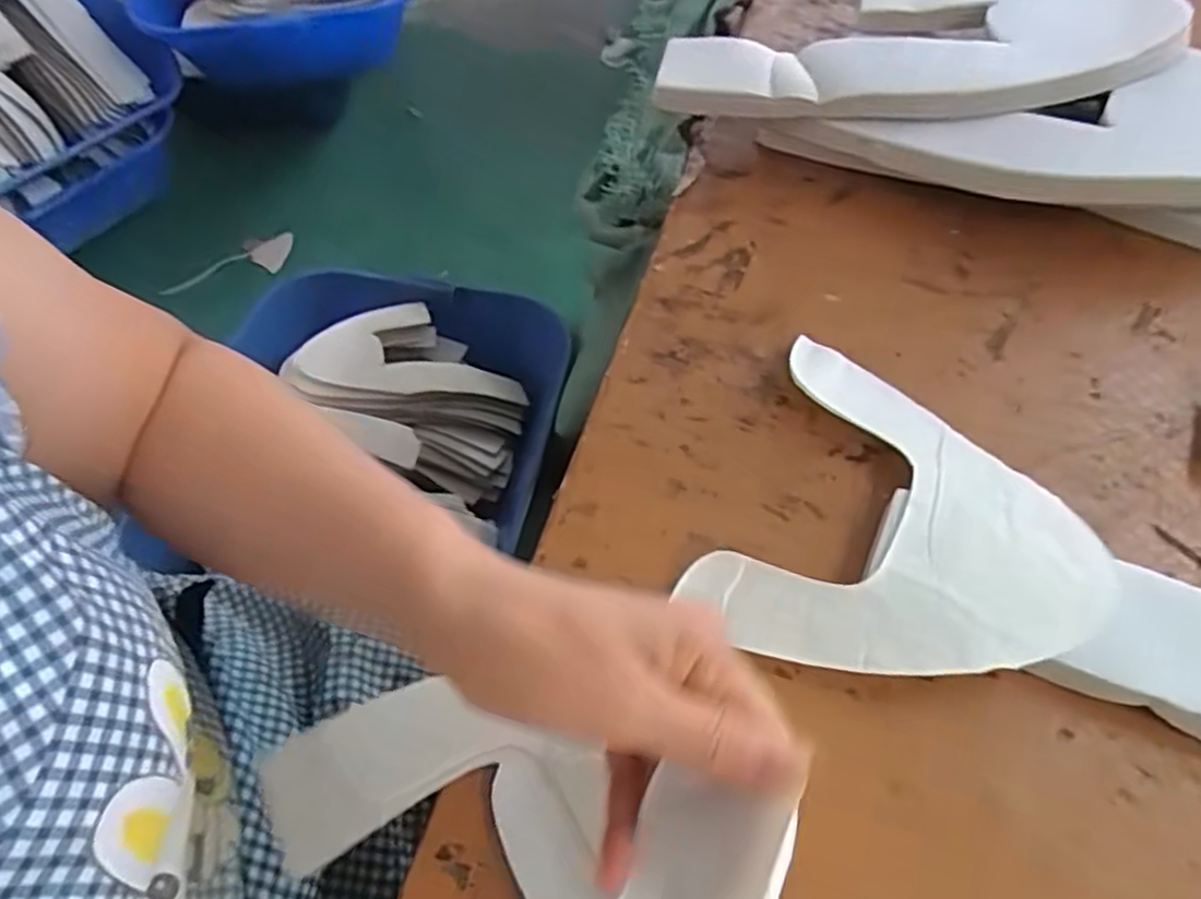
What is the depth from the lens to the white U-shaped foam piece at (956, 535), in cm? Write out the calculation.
Edges: (675, 594), (1116, 571)
Actual size across the line of sight ≈ 21.1 cm
Size in the image = √((1116 - 675)² + (594 - 571)²) = 442 px
Focal length ≈ 750 px
Distance = focal length · actual size / size in the image = 750 · 21.1 / 442 = 35.8 cm
